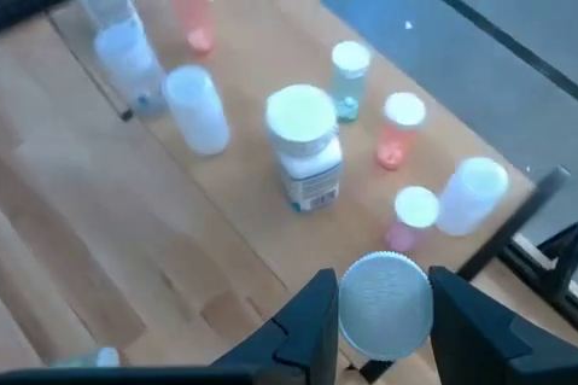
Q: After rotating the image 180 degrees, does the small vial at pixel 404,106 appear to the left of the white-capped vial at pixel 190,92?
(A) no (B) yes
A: (B)
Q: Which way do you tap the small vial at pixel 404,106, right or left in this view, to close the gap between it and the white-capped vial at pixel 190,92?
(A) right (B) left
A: (B)
